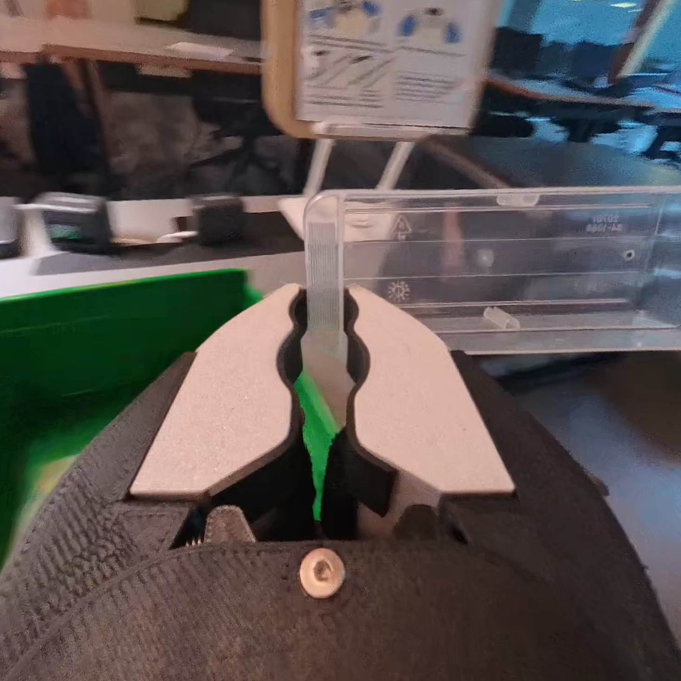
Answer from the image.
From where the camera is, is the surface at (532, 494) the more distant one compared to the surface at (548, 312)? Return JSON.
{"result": false}

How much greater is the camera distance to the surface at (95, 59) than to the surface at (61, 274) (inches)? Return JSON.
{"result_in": 31.3}

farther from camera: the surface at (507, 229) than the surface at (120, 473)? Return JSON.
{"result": true}

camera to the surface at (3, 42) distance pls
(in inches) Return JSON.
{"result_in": 44.9}

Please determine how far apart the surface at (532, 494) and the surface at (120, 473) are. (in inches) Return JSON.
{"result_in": 2.8}

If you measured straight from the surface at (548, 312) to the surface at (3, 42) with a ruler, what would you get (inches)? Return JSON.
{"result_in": 72.7}

